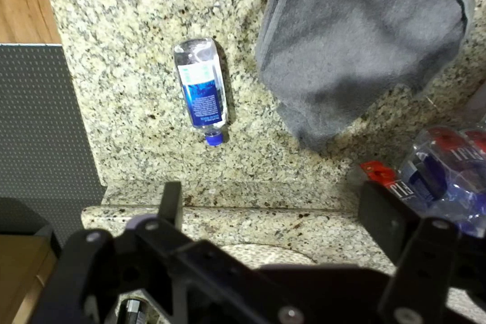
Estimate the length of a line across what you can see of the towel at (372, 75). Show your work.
True span ≈ 25.6 cm
Edge pixels: (258, 75), (436, 75)
Apparent span = 436 - 258 = 178 px
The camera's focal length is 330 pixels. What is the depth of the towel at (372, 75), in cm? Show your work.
Distance = focal length · true span / apparent span = 330 · 25.6 / 178 = 47.5 cm
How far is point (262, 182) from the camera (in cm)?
69.2
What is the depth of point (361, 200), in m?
0.162
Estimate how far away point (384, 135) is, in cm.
61.2
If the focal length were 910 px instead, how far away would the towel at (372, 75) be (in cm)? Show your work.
Distance = focal length · true span / apparent span = 910 · 25.6 / 178 = 130.9 cm
